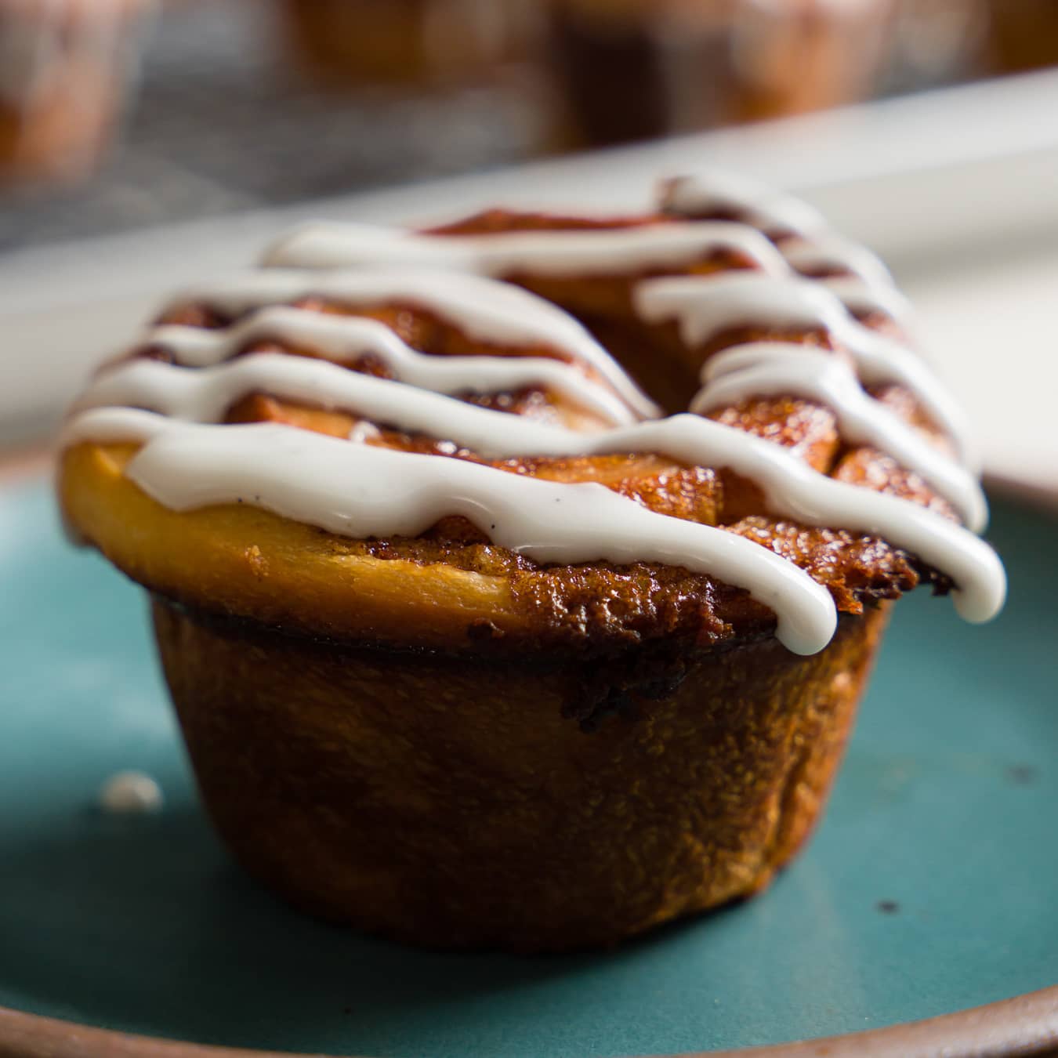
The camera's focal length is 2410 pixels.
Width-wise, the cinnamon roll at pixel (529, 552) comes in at 7.9 cm.
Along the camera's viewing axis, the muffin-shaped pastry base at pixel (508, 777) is 22.3 cm out.
